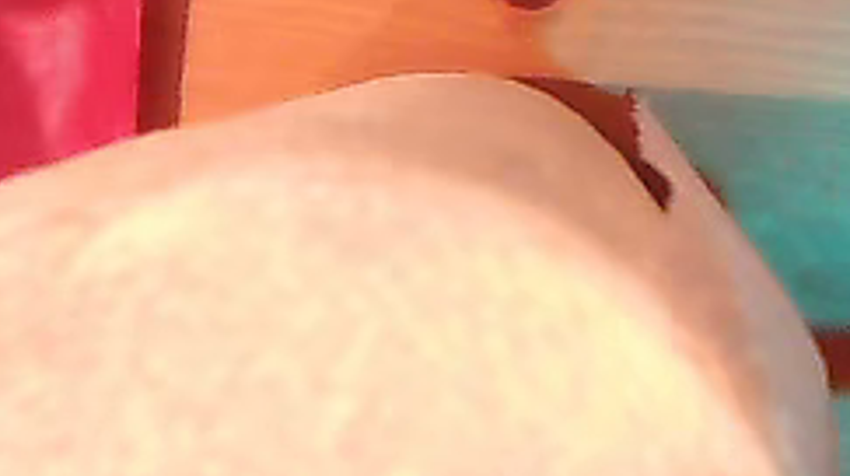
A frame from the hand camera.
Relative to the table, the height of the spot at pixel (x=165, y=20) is 0.0 centimetres.
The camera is 31.0 centimetres above the table.
